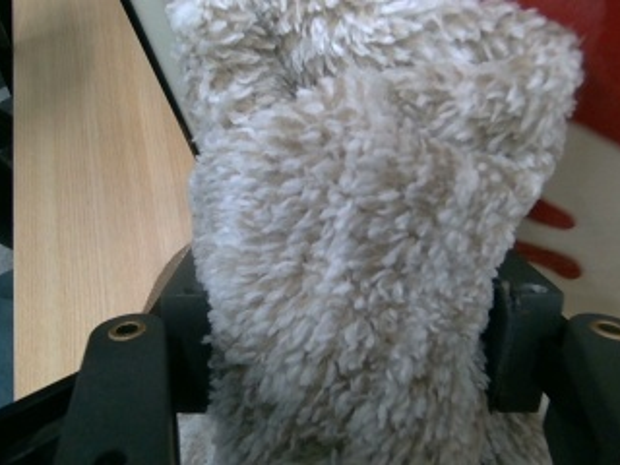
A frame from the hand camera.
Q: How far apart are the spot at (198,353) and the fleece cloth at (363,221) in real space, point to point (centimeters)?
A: 3.7 cm
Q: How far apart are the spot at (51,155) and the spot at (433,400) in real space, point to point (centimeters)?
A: 22.6 cm
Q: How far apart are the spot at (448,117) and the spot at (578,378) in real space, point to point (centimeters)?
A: 4.3 cm
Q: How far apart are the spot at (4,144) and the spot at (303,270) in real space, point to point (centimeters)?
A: 142.6 cm
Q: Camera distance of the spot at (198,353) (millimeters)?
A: 73 mm
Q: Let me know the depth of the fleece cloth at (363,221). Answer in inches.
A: 2.6 in
